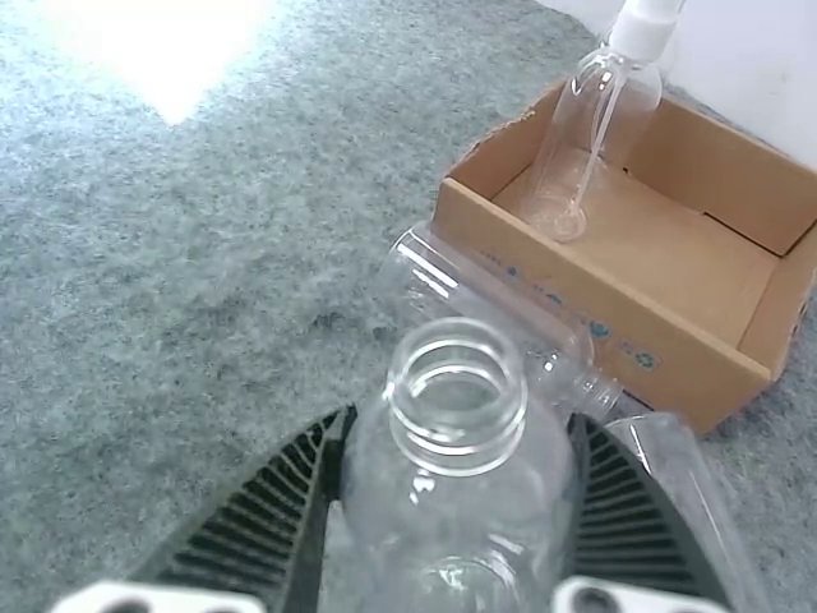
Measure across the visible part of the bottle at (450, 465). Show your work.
Real span ~ 4.4 cm
Endpoints: (344, 465), (572, 465)
Apparent span = 572 - 344 = 228 px
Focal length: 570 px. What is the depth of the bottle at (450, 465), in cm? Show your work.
Distance = focal length * real span / apparent span = 570 * 4.4 / 228 = 11.0 cm
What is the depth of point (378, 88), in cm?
39.2
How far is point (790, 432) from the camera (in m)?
0.279
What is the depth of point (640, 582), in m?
0.080
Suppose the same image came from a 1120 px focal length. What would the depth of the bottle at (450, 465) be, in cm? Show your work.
Distance = focal length * real span / apparent span = 1120 * 4.4 / 228 = 21.6 cm
